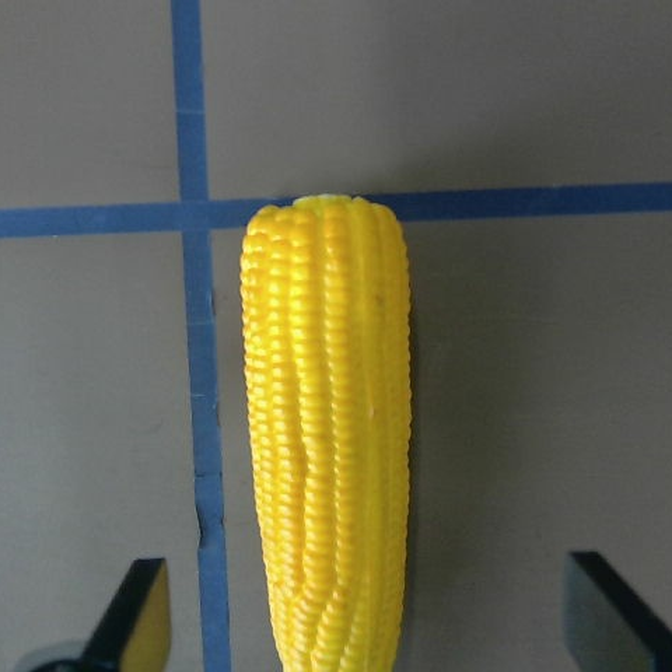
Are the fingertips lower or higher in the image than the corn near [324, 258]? lower
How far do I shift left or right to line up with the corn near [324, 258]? 9 millimetres to the left
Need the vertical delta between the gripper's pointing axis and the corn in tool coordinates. 77 millimetres up
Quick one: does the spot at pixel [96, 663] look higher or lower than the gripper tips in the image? lower
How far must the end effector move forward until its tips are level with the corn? 31 millimetres
